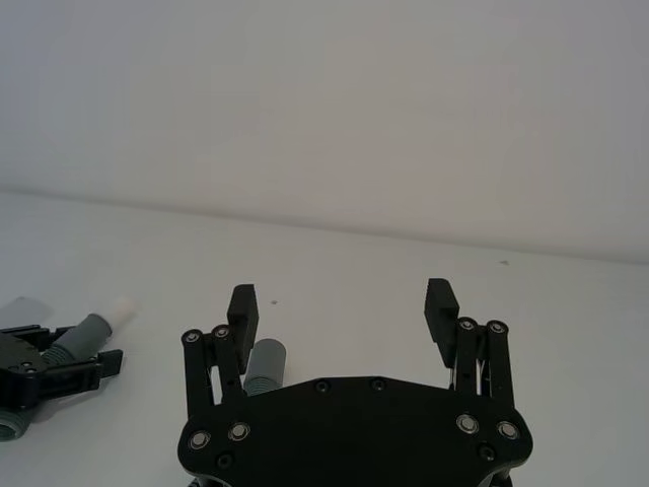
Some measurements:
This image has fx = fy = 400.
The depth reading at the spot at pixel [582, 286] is 40 centimeters.
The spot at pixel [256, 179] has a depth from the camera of 47 centimeters.
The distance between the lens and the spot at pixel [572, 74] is 35 centimeters.
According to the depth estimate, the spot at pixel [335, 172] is 44 centimeters from the camera.
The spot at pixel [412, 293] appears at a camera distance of 38 centimeters.
